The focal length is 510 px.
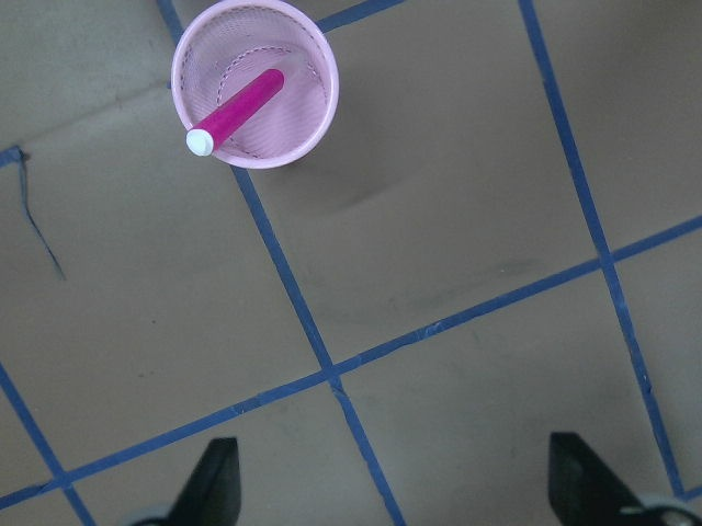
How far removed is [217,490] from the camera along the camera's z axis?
12.3 centimetres

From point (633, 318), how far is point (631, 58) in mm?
204

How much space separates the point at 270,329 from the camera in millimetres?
405

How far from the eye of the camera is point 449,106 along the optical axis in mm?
380

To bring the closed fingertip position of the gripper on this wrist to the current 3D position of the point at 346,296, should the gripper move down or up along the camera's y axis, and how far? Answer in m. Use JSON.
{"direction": "up", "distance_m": 0.031}

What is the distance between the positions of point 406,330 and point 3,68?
353 millimetres

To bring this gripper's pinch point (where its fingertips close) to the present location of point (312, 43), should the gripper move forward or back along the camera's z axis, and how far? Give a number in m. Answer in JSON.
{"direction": "forward", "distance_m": 0.133}

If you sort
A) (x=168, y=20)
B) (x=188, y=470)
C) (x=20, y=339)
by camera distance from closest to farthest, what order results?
(x=168, y=20), (x=20, y=339), (x=188, y=470)

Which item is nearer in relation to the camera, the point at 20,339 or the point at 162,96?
the point at 162,96

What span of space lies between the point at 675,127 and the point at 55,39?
0.462 meters

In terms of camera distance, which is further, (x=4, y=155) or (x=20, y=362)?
(x=20, y=362)

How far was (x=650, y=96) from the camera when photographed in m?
0.386

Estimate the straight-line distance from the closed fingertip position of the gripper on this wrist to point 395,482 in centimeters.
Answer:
30.6

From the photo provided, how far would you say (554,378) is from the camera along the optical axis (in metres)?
0.425

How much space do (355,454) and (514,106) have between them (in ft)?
1.004

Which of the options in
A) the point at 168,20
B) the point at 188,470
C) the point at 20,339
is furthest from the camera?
the point at 188,470

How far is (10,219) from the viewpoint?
0.379 meters

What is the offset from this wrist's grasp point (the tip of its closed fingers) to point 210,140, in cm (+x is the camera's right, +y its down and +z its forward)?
(-8.7, -12.2, 10.8)

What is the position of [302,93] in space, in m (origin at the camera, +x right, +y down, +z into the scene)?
(-0.037, -0.123, 0.369)

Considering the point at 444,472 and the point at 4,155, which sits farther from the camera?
the point at 444,472

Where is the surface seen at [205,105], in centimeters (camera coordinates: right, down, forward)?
(-9.5, -10.1, 32.8)

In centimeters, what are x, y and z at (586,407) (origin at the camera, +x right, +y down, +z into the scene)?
(19.7, 12.2, 43.2)

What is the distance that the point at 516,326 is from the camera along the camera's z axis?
1.361 ft

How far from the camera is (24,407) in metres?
0.406

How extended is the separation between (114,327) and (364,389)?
8.02 inches

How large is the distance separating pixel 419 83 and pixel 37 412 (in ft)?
1.295

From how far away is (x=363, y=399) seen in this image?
420mm
